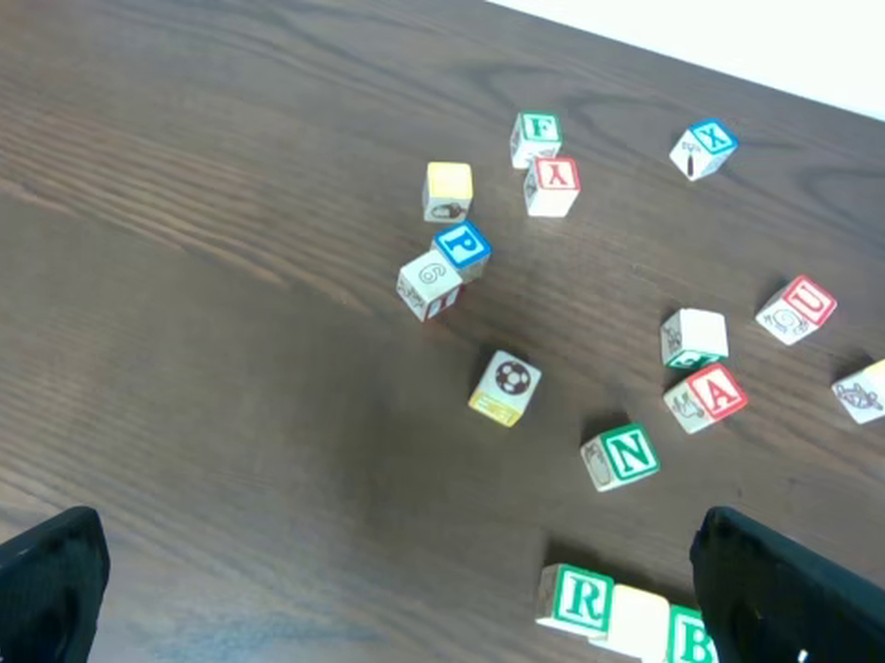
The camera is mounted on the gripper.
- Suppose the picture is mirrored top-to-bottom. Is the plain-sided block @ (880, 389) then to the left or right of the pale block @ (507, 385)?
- Right.
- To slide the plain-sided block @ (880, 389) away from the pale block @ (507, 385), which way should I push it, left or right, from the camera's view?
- Right.
